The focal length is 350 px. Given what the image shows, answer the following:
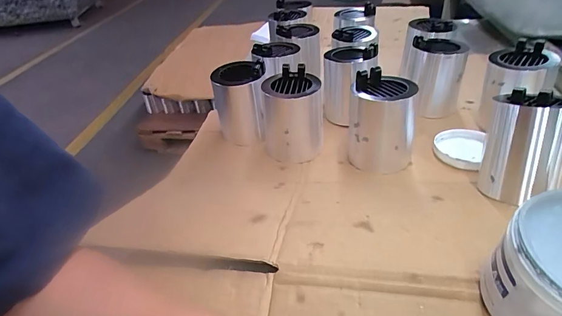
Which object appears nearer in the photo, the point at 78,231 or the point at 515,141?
the point at 78,231

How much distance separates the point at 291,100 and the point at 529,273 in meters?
0.34

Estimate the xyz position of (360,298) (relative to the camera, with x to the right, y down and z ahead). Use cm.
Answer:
(6.2, 11.0, 27.7)

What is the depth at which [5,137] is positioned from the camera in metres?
0.22

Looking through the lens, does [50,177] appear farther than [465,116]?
No

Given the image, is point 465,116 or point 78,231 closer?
point 78,231

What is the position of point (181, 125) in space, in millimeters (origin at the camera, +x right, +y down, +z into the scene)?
(-523, -171, 1850)

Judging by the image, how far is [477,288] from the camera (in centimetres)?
27.4

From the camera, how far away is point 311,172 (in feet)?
1.70

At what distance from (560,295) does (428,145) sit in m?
0.38

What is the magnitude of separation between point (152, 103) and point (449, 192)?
6.029 ft

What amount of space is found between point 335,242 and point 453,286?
0.10m

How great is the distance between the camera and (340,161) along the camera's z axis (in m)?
0.53

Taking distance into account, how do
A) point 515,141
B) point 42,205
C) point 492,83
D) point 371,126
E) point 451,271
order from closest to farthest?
point 42,205 < point 451,271 < point 515,141 < point 371,126 < point 492,83

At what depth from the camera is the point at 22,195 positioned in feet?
0.75

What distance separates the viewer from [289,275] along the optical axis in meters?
0.30

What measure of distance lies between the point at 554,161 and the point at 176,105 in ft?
5.96

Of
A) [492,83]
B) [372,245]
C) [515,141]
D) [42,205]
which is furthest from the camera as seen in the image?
[492,83]

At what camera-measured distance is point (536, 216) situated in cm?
22.0

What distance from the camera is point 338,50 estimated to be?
0.62m

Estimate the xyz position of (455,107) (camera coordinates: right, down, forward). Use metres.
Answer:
(0.293, -0.085, 0.589)

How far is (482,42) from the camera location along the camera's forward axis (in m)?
1.06

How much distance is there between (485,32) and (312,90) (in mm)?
831
